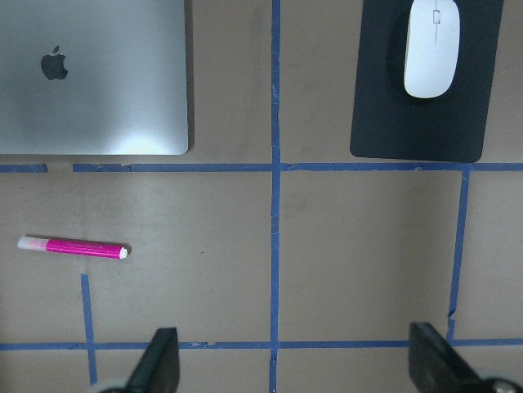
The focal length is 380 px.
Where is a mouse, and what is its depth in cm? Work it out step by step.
Pixel: (433, 46)
Edge pixels: (406, 46), (458, 51)
Size in the image = sqrt((458 - 406)^2 + (51 - 46)^2) = 52 px
Physical size: about 6.0 cm
Depth = focal length * physical size / size in the image = 380 * 6.0 / 52 = 43.8 cm
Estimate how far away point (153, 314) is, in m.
0.502
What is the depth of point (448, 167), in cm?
47.3
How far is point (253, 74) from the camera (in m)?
0.451
